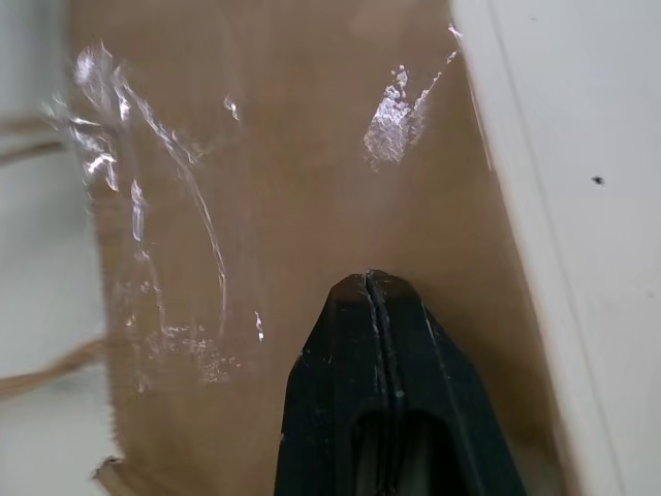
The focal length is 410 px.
The estimated distance from the surface at (312, 381) to the surface at (404, 93) is 6.6 cm.
The Euclidean distance from the surface at (227, 225) to the surface at (307, 30) measures 5.5 cm.
Measured in 3D, the distance from the surface at (351, 195) to the surface at (264, 40) is 5.2 cm.
The distance from the camera to the surface at (264, 40) comes out to 11.1 cm.
From the lens, the surface at (227, 225) is about 11.2 cm away.
The surface at (351, 195) lies at roughly 9.8 cm from the camera.
From the camera, the surface at (404, 93) is more distant than the surface at (312, 381) by 2.8 cm.
